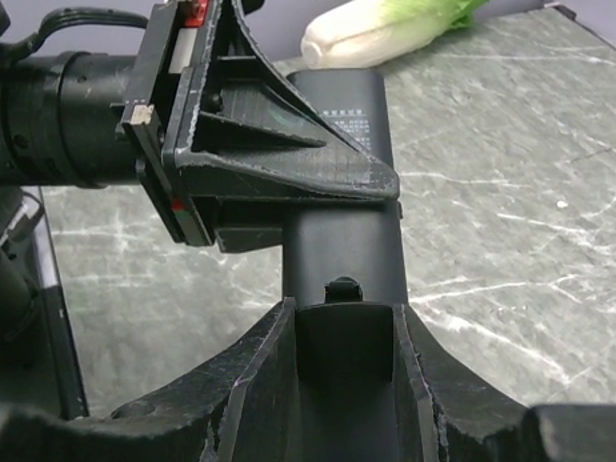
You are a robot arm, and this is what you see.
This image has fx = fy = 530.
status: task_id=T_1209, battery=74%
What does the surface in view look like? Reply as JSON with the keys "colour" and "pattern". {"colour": "grey", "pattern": "marble with white veins"}
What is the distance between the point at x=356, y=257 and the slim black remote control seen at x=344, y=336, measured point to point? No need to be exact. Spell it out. five centimetres
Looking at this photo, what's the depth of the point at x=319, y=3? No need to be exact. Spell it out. sixty-five centimetres
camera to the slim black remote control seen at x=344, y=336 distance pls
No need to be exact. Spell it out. fourteen centimetres
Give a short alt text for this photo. Two robot grippers at a long black object
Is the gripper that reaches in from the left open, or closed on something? Closed on something
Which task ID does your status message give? The task ID is T_1209.
